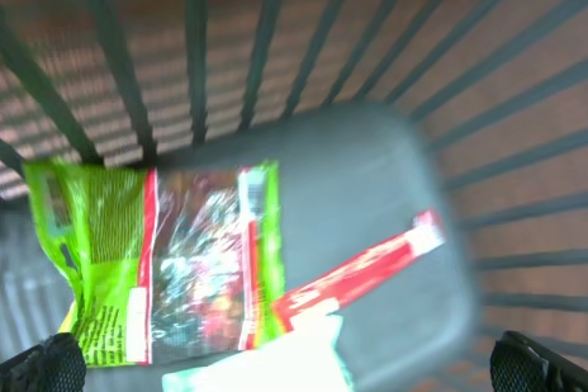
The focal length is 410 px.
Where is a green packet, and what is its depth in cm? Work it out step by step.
Position in the image: (160, 240)
Edges: (54, 265), (280, 259)
Apparent size = √((280 − 54)² + (265 − 259)²) = 226 px
Physical size ≈ 15.9 cm
Depth = focal length × physical size ÷ apparent size = 410 × 15.9 ÷ 226 = 28.8 cm
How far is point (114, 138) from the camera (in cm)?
25.5
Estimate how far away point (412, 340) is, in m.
0.35
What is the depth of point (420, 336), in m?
0.35
